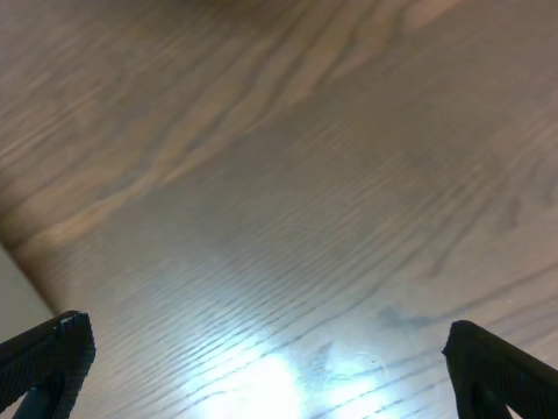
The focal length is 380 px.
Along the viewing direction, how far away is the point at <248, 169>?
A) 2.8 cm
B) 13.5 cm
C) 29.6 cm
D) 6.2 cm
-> C
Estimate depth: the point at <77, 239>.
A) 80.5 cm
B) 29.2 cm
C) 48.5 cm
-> B
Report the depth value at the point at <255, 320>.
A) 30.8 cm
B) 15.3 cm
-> A
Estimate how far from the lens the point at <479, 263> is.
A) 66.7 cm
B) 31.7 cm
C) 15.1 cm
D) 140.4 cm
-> B
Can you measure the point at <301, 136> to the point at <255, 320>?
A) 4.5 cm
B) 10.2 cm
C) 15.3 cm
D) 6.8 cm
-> C
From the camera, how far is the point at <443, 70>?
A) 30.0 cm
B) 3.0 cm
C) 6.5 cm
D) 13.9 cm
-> A
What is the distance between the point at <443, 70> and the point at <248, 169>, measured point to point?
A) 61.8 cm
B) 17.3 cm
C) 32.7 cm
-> B
